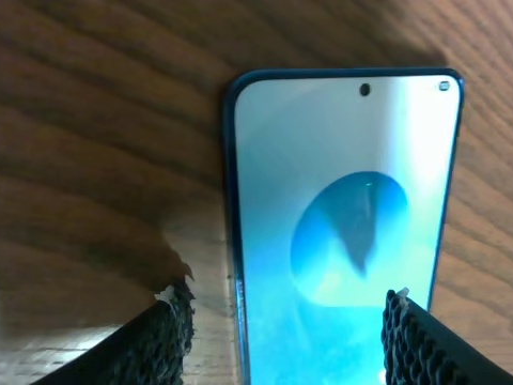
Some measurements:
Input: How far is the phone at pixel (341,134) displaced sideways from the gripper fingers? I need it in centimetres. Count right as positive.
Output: +1.5
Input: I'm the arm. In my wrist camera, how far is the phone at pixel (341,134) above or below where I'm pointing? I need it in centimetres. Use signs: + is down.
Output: -4.5
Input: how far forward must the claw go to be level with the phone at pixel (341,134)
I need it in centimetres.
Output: 2.0
